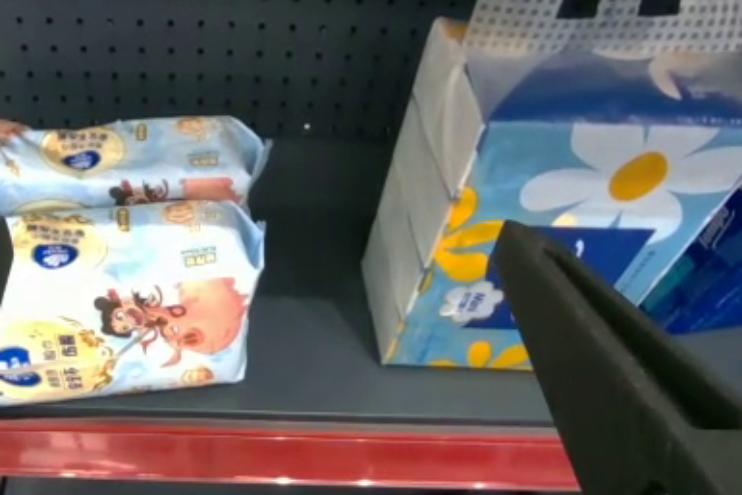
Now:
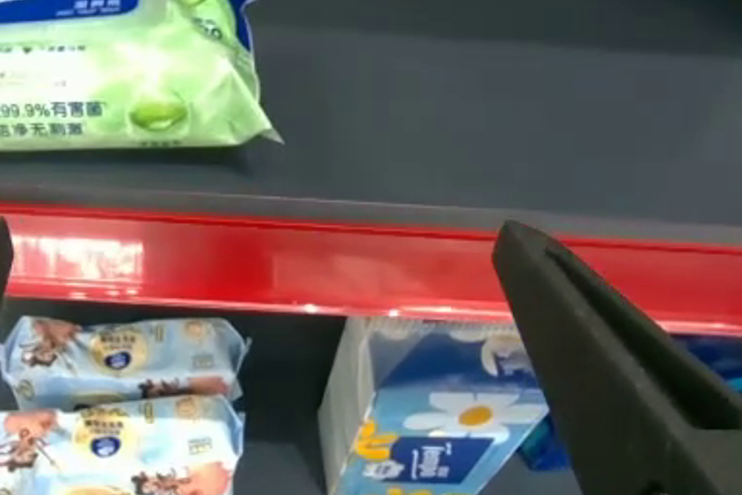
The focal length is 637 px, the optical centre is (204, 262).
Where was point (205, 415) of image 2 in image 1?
[207, 220]
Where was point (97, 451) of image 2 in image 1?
[42, 260]
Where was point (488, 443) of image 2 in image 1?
[644, 241]
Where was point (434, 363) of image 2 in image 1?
[577, 83]
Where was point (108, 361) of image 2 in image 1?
[68, 161]
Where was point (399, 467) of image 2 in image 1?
[496, 296]
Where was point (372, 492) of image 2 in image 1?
[448, 350]
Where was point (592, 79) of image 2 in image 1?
out of view
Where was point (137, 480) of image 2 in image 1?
[104, 306]
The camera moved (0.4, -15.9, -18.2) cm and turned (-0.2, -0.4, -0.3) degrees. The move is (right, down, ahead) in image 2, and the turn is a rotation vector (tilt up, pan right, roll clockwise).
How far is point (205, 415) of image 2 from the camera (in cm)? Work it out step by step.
Match in image 1: (207, 220)
Lens distortion: small
With the camera's turn undone = (207, 220) rotated by (0.2, 0.4, 0.3) degrees = (212, 218)
Shift in y = 218 - 415 = -197 px
Pixels from centre = 218 - 262 = -44 px
Depth = (focal length · move down - pixels from centre · move ahead) / shift = (637 · (-15.9) - (-44) · (-18.2)) / (-197) = (-10128.3 - 800.8) / (-197) = -10929.1 / (-197) = 55.5 cm
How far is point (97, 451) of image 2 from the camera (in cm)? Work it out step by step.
Match in image 1: (42, 260)
Lens distortion: small
With the camera's turn undone = (42, 260) rotated by (0.2, 0.4, 0.3) degrees = (47, 257)
Shift in y = 257 - 451 = -194 px
Pixels from centre = 257 - 262 = -5 px
Depth = (focal length · move down - pixels from centre · move ahead) / shift = (637 · (-15.9) - (-5) · (-18.2)) / (-194) = (-10128.3 - 91) / (-194) = -10219.3 / (-194) = 52.7 cm
